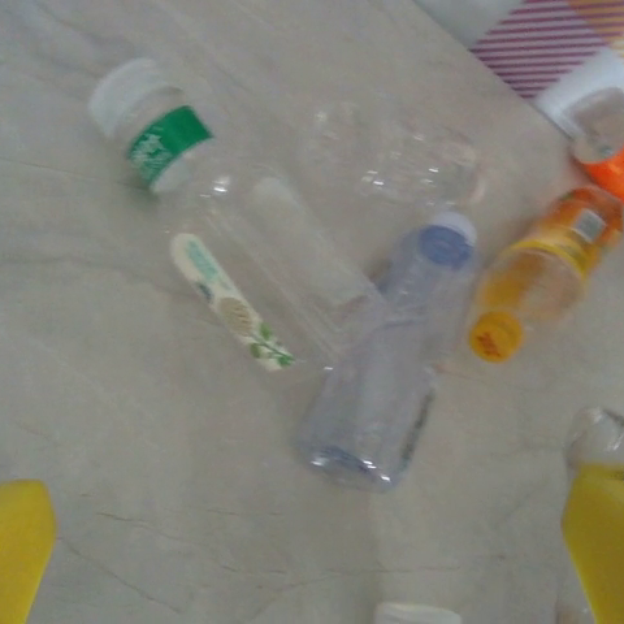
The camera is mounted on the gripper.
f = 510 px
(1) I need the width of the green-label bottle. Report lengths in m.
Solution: 0.069
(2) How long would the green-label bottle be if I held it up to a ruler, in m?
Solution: 0.158
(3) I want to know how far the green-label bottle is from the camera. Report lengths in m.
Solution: 0.223
